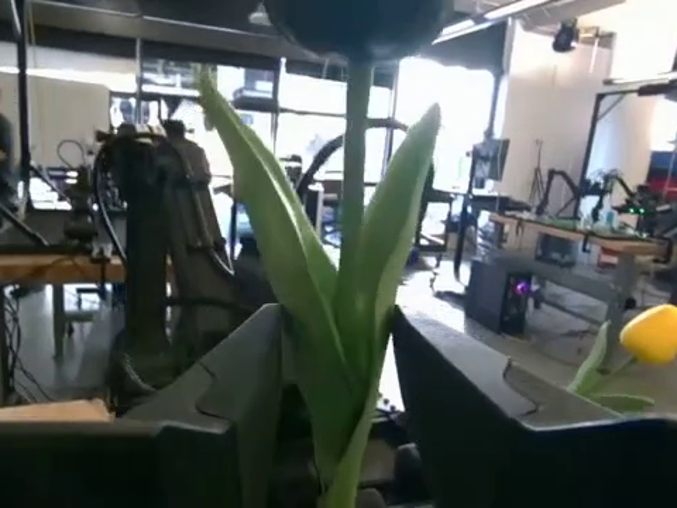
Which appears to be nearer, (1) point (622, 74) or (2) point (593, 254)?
(2) point (593, 254)

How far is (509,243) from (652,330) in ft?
11.936

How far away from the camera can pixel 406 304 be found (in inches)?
144.16

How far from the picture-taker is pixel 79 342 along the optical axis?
240.0 centimetres

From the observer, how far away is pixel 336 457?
116 mm

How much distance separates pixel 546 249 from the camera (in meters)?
3.660

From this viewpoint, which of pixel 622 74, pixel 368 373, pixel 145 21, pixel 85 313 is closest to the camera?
pixel 368 373

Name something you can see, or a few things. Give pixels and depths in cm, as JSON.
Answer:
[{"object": "dark tulip", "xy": [353, 26], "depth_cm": 9.6}]

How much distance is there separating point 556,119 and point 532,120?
24.4cm

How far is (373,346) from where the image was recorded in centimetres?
10.8

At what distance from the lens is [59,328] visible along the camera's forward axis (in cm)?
240.8

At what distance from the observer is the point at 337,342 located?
4.29 inches

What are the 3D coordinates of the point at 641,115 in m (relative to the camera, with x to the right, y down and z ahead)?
(2.355, -1.086, 3.726)

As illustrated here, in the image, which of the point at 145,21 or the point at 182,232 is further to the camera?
the point at 145,21

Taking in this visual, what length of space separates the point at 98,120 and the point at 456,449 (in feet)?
12.643

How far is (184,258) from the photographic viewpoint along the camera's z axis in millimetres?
363

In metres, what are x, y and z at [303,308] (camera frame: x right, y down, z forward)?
(-0.009, 0.013, 0.111)

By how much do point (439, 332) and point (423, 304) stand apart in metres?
3.893
